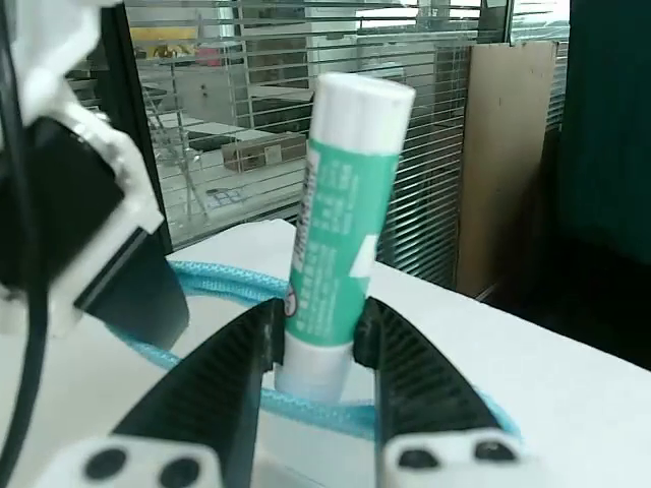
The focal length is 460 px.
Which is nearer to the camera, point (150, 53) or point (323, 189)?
point (323, 189)

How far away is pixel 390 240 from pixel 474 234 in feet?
1.057

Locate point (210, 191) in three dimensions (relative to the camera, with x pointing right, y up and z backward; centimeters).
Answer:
(-22.4, 9.3, -81.3)

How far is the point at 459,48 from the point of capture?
3.676 ft

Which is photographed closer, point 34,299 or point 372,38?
point 34,299

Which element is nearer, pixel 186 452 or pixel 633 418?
pixel 186 452

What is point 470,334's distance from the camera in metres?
0.450

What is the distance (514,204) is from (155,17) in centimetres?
113.9

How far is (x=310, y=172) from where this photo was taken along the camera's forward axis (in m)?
0.114

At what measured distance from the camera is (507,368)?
40.7cm

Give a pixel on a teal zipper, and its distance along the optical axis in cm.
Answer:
(219, 280), 18.6 cm

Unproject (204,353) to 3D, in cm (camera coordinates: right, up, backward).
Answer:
(-3.0, -2.5, -10.5)

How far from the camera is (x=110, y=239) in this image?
13.3 centimetres

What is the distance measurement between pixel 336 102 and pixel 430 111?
107.5cm

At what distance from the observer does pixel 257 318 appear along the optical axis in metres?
0.120

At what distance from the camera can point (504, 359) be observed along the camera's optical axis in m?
0.418

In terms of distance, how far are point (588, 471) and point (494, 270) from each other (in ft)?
3.963

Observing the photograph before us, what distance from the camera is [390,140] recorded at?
4.32 inches
